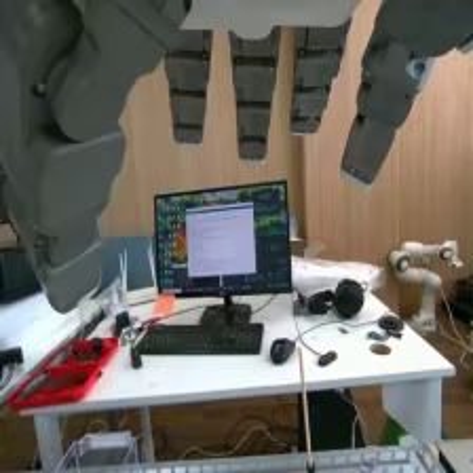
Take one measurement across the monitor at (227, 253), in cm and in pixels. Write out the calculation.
Physical size ≈ 52.5 cm
Opposite edges: (158, 257), (289, 250)
Apparent size = √((289 - 158)² + (257 - 250)²) = 131 px
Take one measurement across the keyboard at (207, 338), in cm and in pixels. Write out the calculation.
Physical size ≈ 43.3 cm
Opposite edges: (142, 338), (260, 338)
Apparent size = 260 - 142 = 118 px
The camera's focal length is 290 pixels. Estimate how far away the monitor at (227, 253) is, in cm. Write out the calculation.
Distance from the camera = focal length × physical size / apparent size = 290 × 52.5 / 131 = 116.2 cm
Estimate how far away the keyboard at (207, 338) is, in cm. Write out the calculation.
Distance from the camera = focal length × physical size / apparent size = 290 × 43.3 / 118 = 106.4 cm
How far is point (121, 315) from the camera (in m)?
1.157
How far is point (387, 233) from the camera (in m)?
2.665
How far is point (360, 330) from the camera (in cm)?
98.5
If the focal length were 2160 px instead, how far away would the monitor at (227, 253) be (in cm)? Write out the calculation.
Distance from the camera = focal length × physical size / apparent size = 2160 × 52.5 / 131 = 865.6 cm
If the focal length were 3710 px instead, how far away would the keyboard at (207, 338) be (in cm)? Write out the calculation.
Distance from the camera = focal length × physical size / apparent size = 3710 × 43.3 / 118 = 1361.4 cm
